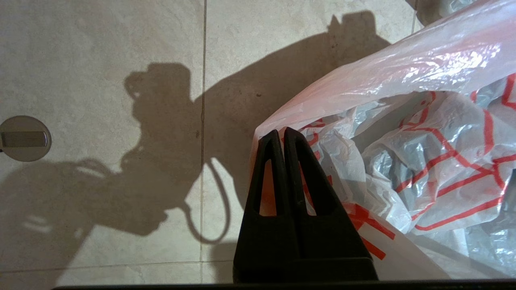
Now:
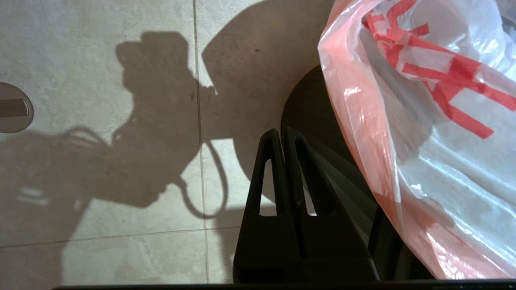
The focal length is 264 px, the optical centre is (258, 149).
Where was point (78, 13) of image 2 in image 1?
[102, 59]
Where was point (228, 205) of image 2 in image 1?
[224, 238]
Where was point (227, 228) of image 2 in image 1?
[222, 262]
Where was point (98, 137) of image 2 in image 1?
[107, 168]
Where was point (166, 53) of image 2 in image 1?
[176, 95]
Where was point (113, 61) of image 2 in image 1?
[127, 100]
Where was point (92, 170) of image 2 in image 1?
[98, 199]
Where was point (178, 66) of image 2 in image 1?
[186, 107]
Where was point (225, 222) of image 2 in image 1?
[221, 255]
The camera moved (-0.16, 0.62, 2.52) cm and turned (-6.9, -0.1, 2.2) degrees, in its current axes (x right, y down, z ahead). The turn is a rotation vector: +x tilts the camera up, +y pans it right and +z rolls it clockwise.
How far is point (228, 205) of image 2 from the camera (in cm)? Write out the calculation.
Match in image 1: (224, 238)
Lens distortion: small
Corrected for the turn = (224, 238) rotated by (6.9, 0.1, -2.2) degrees = (228, 205)
Disparity in x = 228 - 228 = 0 px, too small to triangulate
Estimated depth ≈ 38.3 cm
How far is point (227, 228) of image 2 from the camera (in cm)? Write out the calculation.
Match in image 1: (222, 262)
Lens distortion: small
Corrected for the turn = (222, 262) rotated by (6.9, 0.1, -2.2) degrees = (228, 227)
Disparity in x = 228 - 227 = 1 px, too small to triangulate
Estimated depth ≈ 39.2 cm
